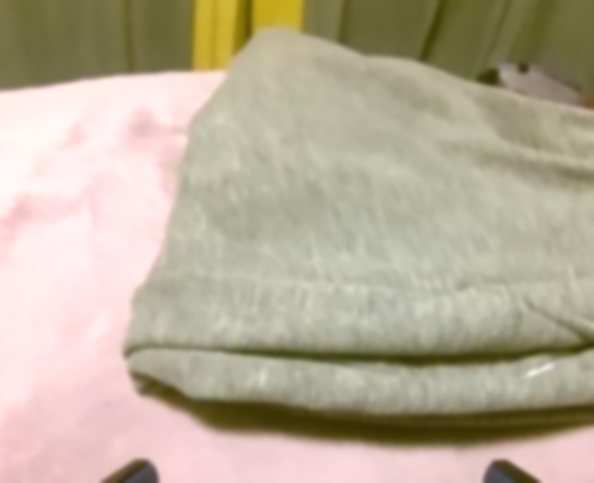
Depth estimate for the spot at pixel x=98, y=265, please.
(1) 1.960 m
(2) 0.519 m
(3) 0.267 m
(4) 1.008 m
3
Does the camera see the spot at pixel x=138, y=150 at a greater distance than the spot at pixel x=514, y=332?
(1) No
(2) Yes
2
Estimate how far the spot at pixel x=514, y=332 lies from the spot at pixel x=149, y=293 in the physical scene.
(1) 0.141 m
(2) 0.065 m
1
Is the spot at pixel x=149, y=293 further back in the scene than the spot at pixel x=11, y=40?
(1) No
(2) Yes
1
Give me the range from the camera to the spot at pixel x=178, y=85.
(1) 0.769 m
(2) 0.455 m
2
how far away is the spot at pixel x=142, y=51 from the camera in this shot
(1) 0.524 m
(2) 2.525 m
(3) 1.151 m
3
